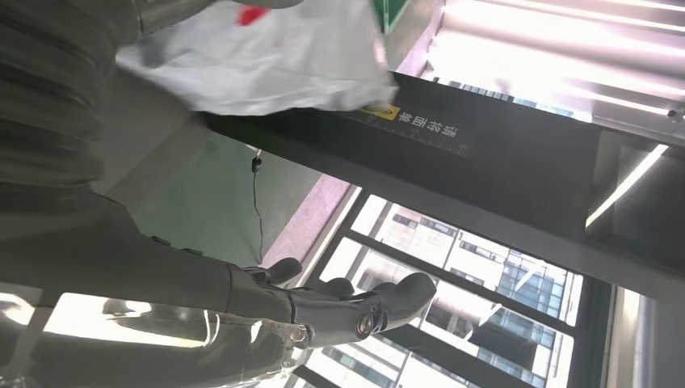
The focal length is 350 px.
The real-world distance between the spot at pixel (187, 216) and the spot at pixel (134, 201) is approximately 8.6 centimetres.
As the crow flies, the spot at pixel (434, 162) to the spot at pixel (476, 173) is 3.4 centimetres.
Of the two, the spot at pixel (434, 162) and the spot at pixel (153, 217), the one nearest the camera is the spot at pixel (434, 162).
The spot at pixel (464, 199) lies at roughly 26.6 centimetres from the camera.
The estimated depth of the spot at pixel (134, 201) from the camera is 32.9 centimetres.
